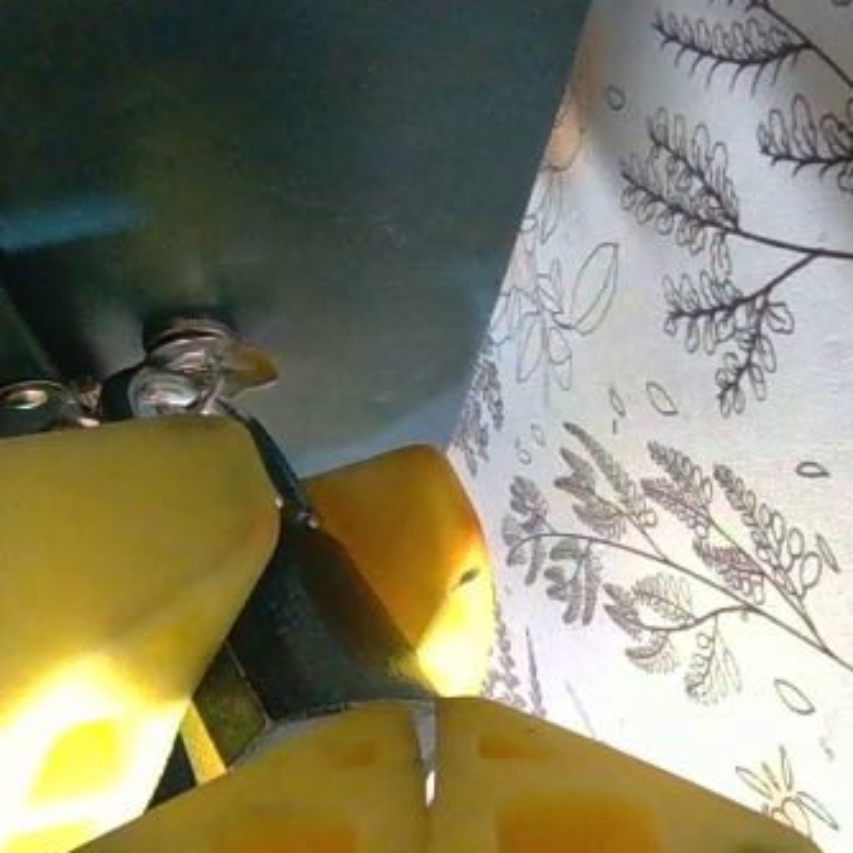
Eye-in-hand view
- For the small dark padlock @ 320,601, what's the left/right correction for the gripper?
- 1.1 centimetres to the left
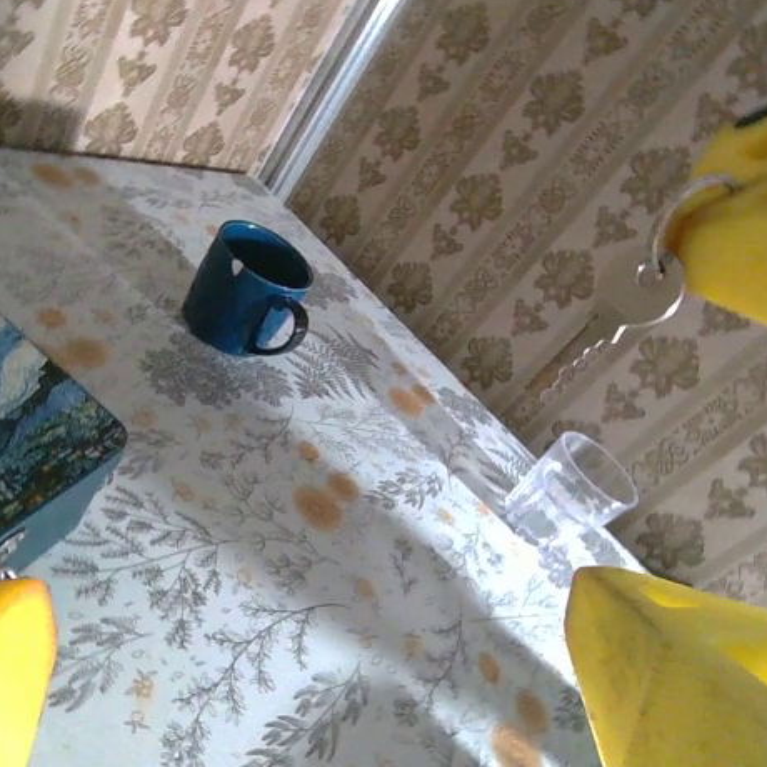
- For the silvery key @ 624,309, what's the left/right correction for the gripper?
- 6.6 centimetres to the right
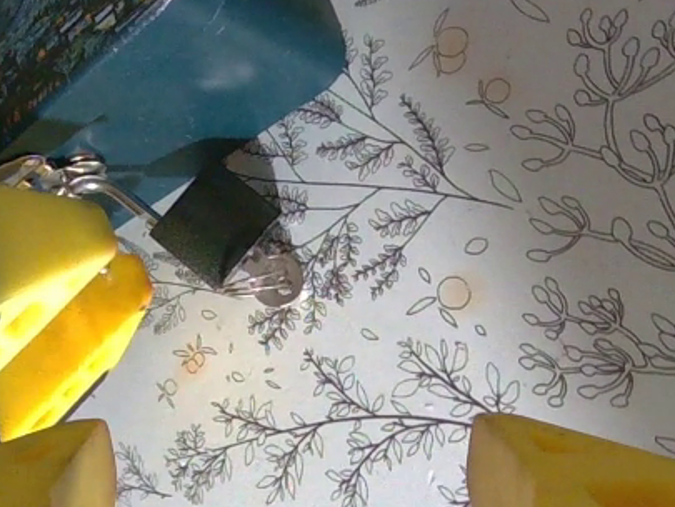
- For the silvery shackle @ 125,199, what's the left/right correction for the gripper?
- 4.9 centimetres to the left
